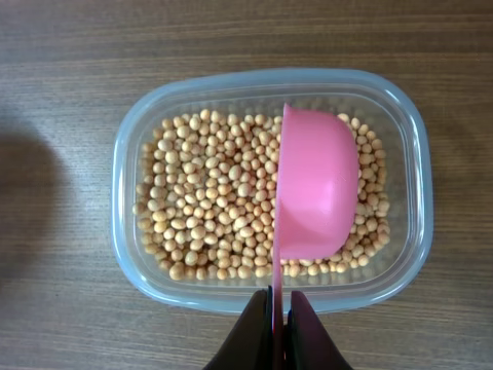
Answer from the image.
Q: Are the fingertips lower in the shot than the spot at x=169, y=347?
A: No
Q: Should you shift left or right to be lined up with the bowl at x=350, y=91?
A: Right
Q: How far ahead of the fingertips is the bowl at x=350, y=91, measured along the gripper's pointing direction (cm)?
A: 10.3 centimetres
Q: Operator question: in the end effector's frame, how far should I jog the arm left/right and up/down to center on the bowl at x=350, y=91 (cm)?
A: 3.6 centimetres to the right and 4.3 centimetres up
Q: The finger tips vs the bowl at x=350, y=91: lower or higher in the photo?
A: Lower
